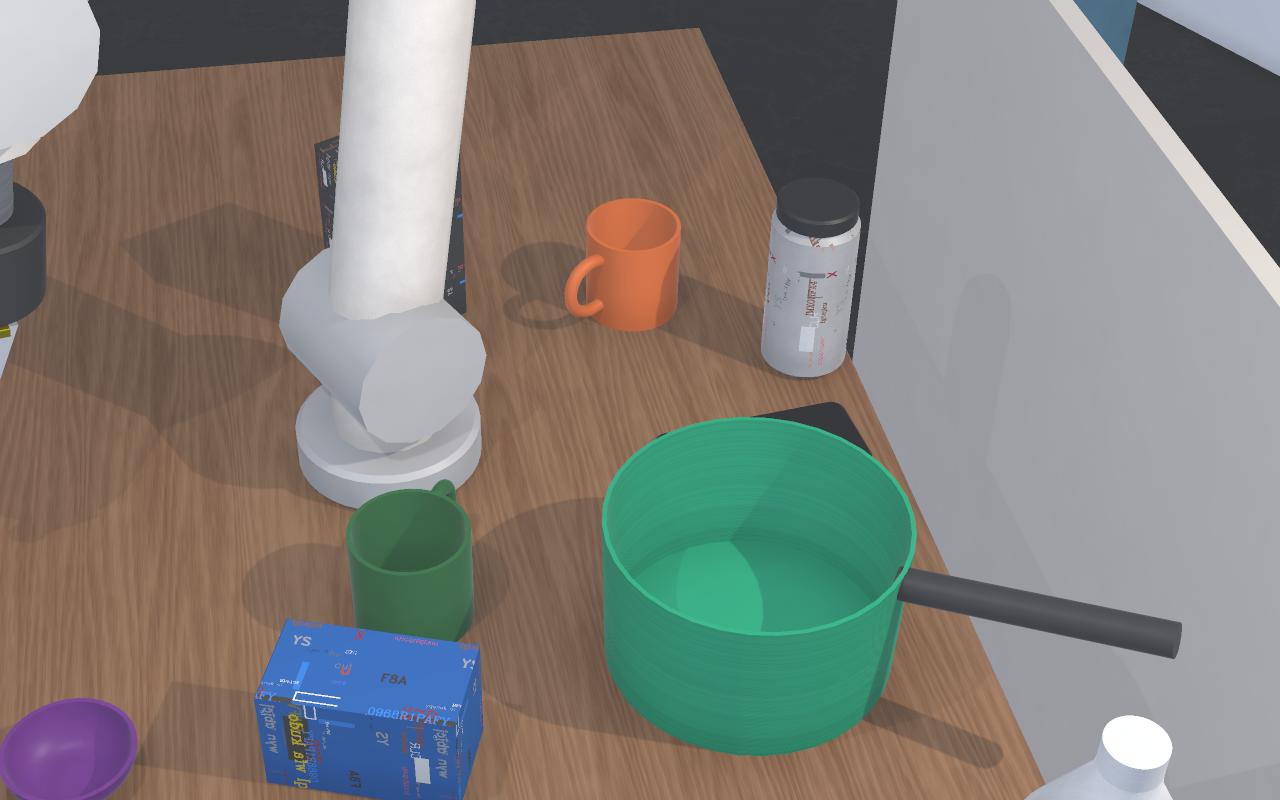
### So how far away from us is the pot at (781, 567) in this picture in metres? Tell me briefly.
1.34 m or so.

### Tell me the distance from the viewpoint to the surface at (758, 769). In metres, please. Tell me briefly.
Roughly 1.21 m.

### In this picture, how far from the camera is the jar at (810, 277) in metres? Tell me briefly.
1.43 m or so.

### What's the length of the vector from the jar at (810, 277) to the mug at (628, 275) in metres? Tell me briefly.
Looks like 0.16 m.

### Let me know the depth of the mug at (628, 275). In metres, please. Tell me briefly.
The depth is 1.51 m.

